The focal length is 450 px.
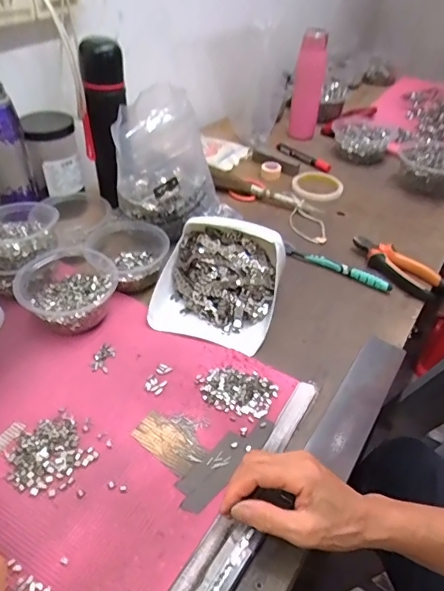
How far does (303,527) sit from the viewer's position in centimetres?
35.2

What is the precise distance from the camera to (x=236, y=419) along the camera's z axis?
1.551 feet

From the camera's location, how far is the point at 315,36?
89.7cm

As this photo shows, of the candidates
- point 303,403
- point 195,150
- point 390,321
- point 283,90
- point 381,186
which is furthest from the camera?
point 283,90

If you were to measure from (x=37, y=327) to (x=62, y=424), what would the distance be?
148 millimetres

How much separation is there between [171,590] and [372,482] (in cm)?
37.2

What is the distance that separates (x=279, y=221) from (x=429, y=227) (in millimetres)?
261

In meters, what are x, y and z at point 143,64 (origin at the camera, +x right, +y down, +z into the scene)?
(-0.171, -0.503, 0.986)

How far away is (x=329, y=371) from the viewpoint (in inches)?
21.29

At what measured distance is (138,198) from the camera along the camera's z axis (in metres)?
0.653

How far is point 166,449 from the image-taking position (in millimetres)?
449

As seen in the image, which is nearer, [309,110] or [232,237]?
[232,237]

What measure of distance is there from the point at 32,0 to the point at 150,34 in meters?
0.357

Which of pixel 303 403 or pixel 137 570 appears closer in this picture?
pixel 137 570

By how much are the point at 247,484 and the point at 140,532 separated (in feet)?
0.344

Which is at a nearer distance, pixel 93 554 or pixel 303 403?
pixel 93 554

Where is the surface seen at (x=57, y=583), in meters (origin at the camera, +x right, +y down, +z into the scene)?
(-0.130, 0.228, 0.358)

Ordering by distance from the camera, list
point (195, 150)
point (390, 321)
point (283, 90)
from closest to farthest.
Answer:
point (390, 321) → point (195, 150) → point (283, 90)

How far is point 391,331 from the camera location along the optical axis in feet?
1.930

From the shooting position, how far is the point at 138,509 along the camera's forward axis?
1.326 ft

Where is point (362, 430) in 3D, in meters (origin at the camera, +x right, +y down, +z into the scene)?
(0.147, 0.141, 0.472)

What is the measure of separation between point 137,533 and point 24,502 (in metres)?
0.106

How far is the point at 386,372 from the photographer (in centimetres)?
53.1
